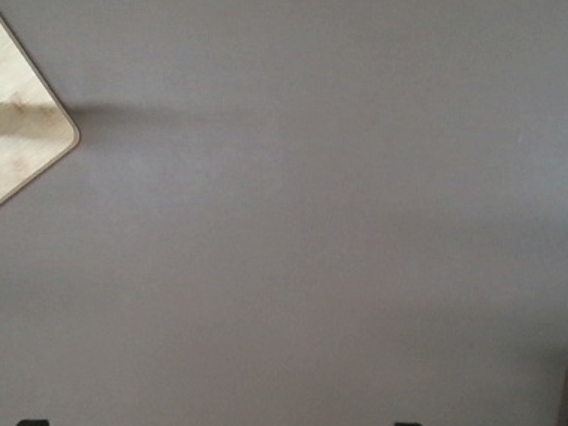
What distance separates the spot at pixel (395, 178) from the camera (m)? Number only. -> 0.516
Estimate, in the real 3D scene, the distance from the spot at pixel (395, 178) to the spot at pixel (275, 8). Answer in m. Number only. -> 0.183
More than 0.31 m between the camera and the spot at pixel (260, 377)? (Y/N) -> Y
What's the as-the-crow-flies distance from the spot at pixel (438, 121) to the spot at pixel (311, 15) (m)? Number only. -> 0.144
